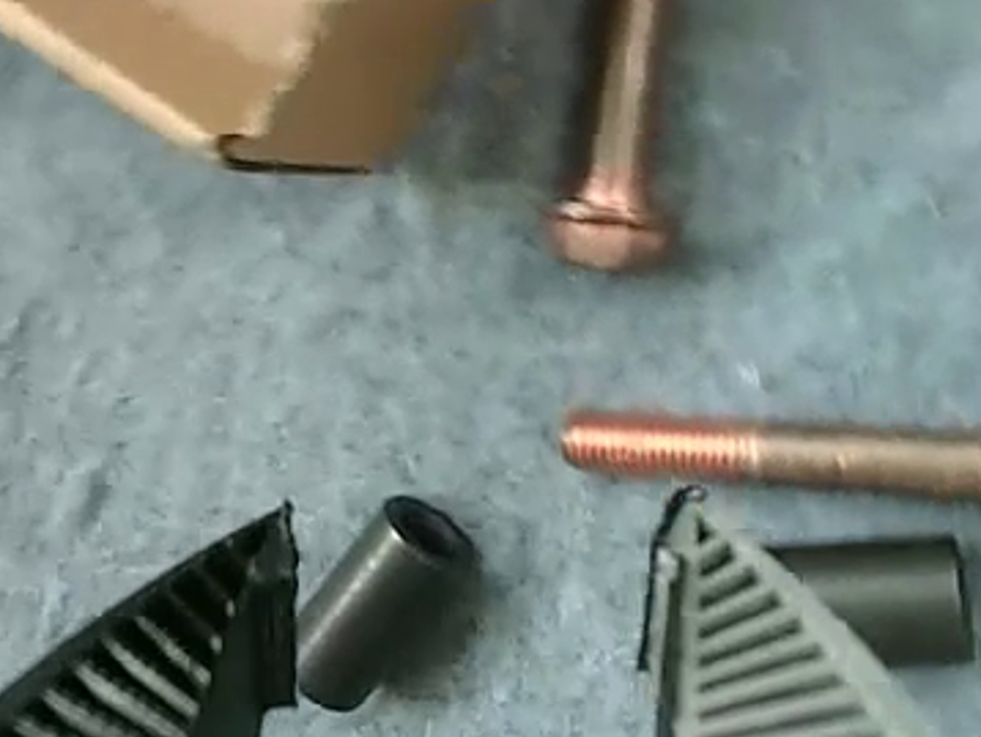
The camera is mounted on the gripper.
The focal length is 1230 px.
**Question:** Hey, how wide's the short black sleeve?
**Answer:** Roughly 1.8 cm.

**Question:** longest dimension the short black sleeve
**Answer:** close to 3.8 cm

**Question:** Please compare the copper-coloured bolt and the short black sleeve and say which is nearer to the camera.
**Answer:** The copper-coloured bolt is nearer.

